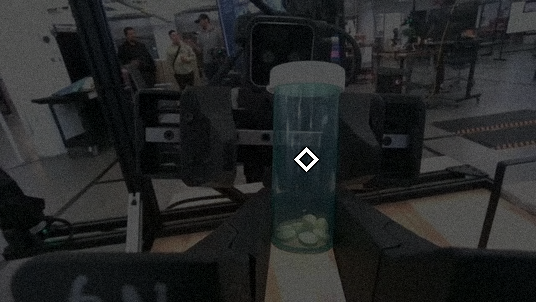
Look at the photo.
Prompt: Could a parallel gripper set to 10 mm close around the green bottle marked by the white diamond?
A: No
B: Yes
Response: A

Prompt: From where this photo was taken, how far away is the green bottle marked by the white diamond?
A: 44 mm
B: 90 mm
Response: B

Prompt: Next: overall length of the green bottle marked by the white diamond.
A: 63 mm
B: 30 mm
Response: A

